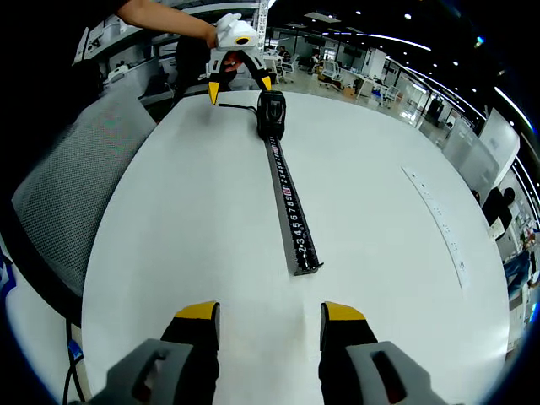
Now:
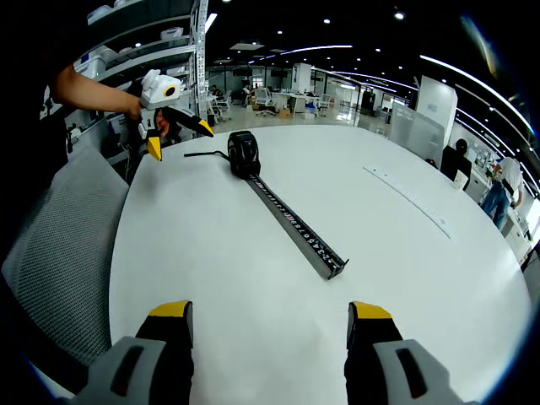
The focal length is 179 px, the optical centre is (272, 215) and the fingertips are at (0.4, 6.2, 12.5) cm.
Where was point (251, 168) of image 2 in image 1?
[272, 129]
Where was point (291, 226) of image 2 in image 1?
[283, 202]
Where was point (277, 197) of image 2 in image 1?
[286, 167]
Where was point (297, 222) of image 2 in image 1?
[292, 199]
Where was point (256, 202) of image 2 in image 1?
[263, 166]
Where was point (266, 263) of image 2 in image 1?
[247, 235]
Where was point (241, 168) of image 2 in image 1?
[263, 128]
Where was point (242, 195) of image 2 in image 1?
[254, 156]
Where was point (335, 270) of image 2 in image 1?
[305, 269]
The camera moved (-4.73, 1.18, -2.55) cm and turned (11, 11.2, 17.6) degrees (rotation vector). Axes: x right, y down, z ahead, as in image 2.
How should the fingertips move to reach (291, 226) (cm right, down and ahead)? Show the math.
In image 1: (283, 202)
Lens distortion: small
With the camera's turn undone = (283, 202) rotated by (-11, -11.2, -17.6) degrees = (249, 239)
Shift in x = 249 − 291 = -42 px
Pixels from centre = 249 − 272 = -23 px
Depth = (focal length × move right − pixels from centre × move ahead) ÷ shift = (179 × (-4.73) − (-23) × (-2.55)) ÷ (-42) = (-846.67 − 58.65) ÷ (-42) = -905.32 ÷ (-42) = 21.6 cm
Right of the camera = (x − centre x) × depth ÷ focal length = (291 − 272) × 21.6 ÷ 179 = 2.3 cm
Down from the camera = (y − centre y) × depth ÷ focal length = (226 − 215) × 21.6 ÷ 179 = 1.3 cm
From the fingertips = (right, down, depth) − fingertips = (2.3, 1.3, 21.6) − (0.4, 6.2, 12.5) = (1.9, -4.9, 9.1) cm
Between the fingers? no
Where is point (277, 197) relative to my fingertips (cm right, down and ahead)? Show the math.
In image 1: (286, 167)
Lens distortion: small
With the camera's turn undone = (286, 167) rotated by (-11, -11.2, -17.6) degrees = (242, 205)
Shift in x = 242 − 277 = -35 px
Pixels from centre = 242 − 272 = -30 px
Depth = (focal length × move right − pixels from centre × move ahead) ÷ shift = (179 × (-4.73) − (-30) × (-2.55)) ÷ (-35) = (-846.67 − 76.5) ÷ (-35) = -923.17 ÷ (-35) = 26.4 cm
Right of the camera = (x − centre x) × depth ÷ focal length = (277 − 272) × 26.4 ÷ 179 = 0.7 cm
Down from the camera = (y − centre y) × depth ÷ focal length = (197 − 215) × 26.4 ÷ 179 = -2.7 cm
From the fingertips = (right, down, depth) − fingertips = (0.7, -2.7, 26.4) − (0.4, 6.2, 12.5) = (0.3, -8.9, 13.9) cm
Between the fingers? no
